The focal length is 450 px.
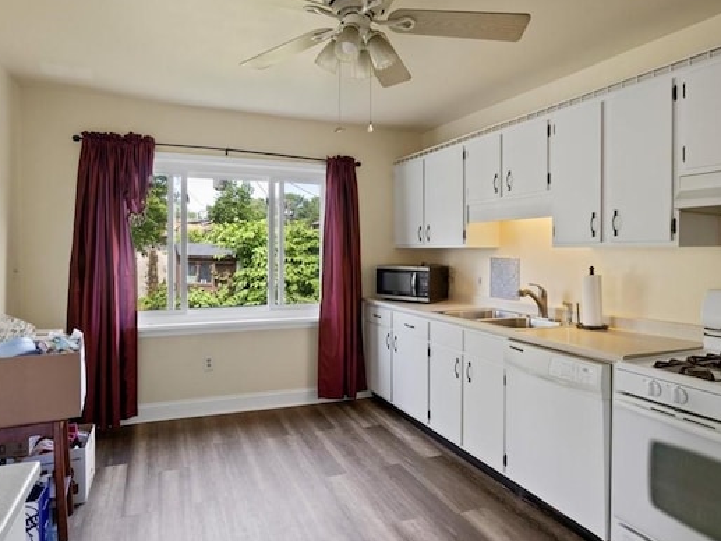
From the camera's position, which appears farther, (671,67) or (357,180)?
(357,180)

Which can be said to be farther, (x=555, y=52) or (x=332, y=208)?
(x=332, y=208)

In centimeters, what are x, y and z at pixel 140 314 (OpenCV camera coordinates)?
(-185, 37, 372)

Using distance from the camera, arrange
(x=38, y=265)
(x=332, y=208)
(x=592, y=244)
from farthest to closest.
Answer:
(x=332, y=208), (x=38, y=265), (x=592, y=244)

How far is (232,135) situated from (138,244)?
122 cm

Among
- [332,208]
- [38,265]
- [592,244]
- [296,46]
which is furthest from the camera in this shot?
[332,208]

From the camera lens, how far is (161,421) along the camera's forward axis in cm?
366

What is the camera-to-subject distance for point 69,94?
3304 mm

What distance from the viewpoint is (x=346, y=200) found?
4.22 metres

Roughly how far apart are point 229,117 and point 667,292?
3403mm

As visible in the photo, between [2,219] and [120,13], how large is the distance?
165 cm

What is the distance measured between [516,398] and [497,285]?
4.13ft

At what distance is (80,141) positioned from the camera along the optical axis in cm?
333

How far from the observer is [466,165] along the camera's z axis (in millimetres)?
3513

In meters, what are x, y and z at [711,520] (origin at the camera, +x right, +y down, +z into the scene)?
(1.27, 0.91, 1.74)

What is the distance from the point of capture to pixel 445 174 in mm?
3752

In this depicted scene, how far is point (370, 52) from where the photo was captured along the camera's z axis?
1942 millimetres

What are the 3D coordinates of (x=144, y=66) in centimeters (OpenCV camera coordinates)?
(-139, -132, 283)

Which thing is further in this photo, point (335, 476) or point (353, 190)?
point (353, 190)

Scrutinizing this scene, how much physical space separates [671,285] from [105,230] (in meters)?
3.70

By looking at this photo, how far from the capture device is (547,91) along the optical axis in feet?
10.7

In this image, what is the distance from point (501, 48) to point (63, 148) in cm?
315

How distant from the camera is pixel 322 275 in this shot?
4172mm
